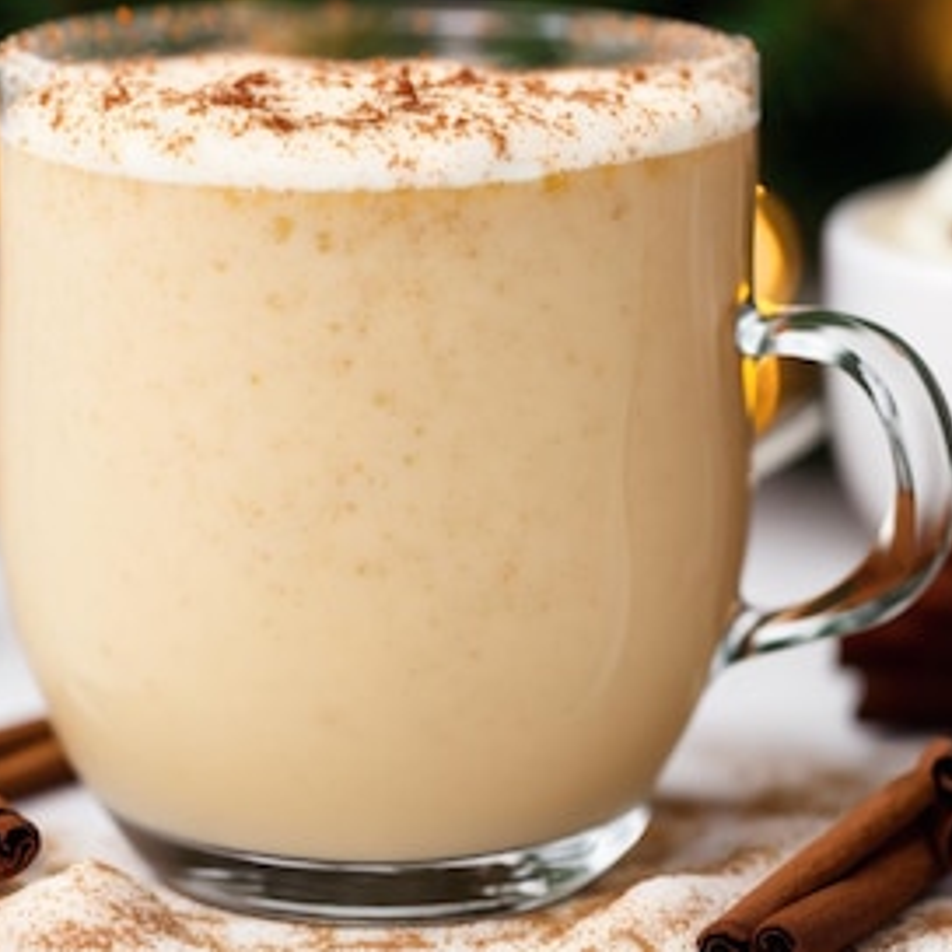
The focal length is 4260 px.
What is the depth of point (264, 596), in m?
0.464
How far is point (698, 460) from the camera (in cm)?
48.1
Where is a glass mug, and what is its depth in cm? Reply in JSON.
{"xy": [393, 435], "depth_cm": 46.0}
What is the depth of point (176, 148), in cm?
45.9
